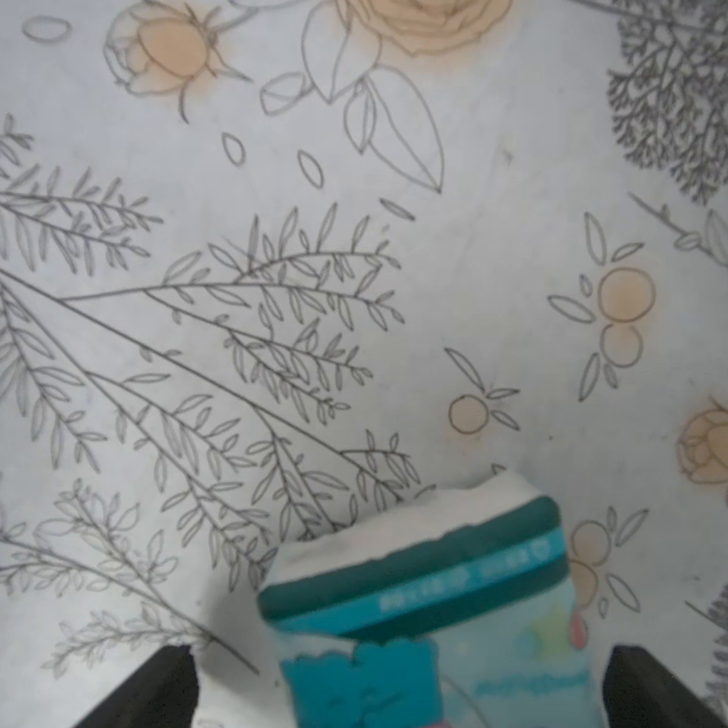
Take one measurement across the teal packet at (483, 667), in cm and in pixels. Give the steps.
Physical size ≈ 5.0 cm
Endpoints: (294, 712), (586, 644)
Size in the image = √((586 - 294)² + (712 - 644)²) = 300 px
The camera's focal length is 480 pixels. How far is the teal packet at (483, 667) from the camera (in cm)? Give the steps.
Distance = focal length × physical size / size in the image = 480 × 5.0 / 300 = 8.0 cm
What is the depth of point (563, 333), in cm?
10.4
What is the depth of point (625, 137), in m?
0.102
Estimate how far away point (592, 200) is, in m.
0.102
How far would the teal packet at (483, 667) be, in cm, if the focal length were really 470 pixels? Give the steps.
Distance = focal length × physical size / size in the image = 470 × 5.0 / 300 = 7.8 cm
